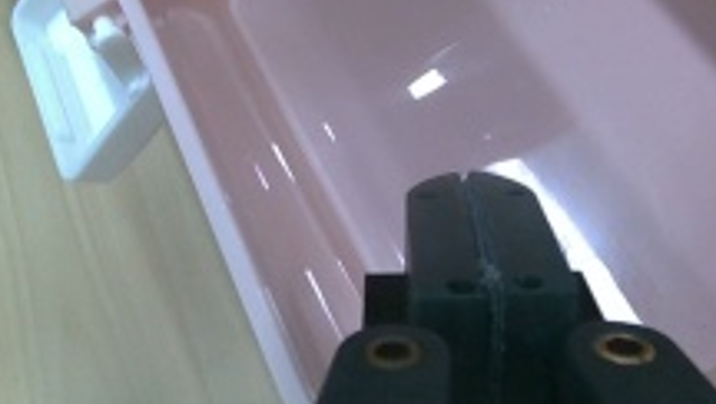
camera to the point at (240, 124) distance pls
0.245 m
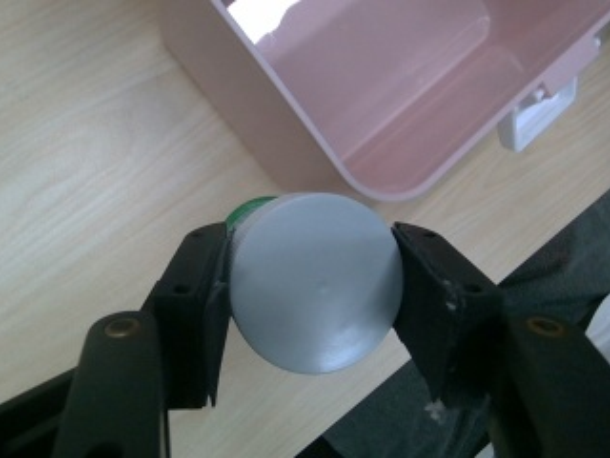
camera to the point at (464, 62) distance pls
0.310 m
